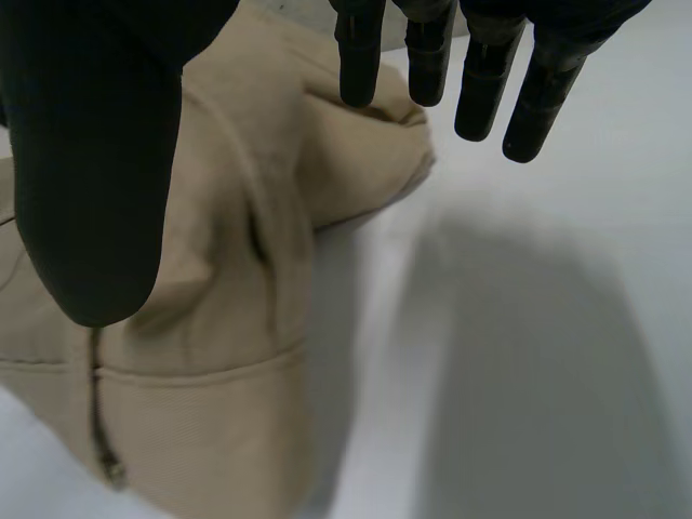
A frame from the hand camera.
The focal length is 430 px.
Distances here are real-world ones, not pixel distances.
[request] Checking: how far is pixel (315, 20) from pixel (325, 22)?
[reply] It's about 0.019 m.
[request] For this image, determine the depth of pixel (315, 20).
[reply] Depth: 0.700 m.
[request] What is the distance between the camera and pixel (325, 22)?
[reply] Somewhere near 0.698 m.
